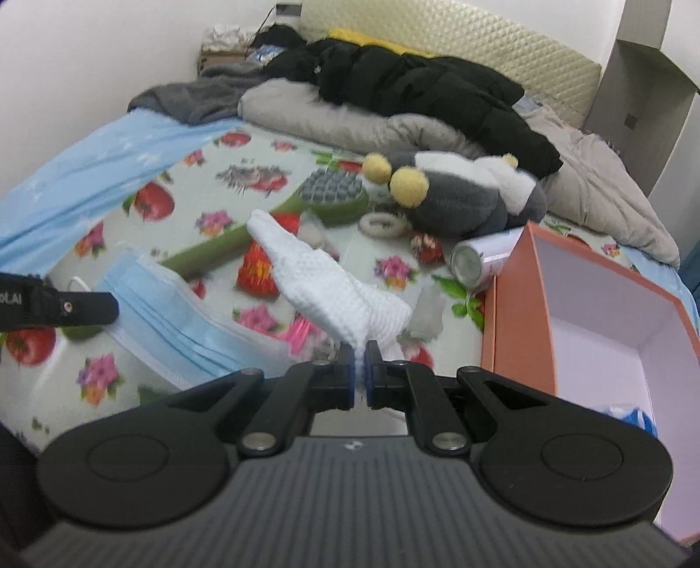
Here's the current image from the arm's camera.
What's farther from the viewpoint: the spot at <112, 159> or the spot at <507, 29>?
A: the spot at <507, 29>
B: the spot at <112, 159>
A
Please report the distance between the lens and the spot at <537, 67>.
A: 2.48m
B: 4.47m
C: 1.37m
C
How far away does the spot at <364, 68> sit from the point where this was shot?
A: 2.38m
B: 0.63m
C: 1.22m
B
Estimate how far from the lens the spot at <595, 71> is.
A: 3.21m
B: 2.01m
C: 1.26m
C
How far back from the lens is the spot at <352, 24>?
A: 0.68m
B: 0.31m
C: 1.47m
C
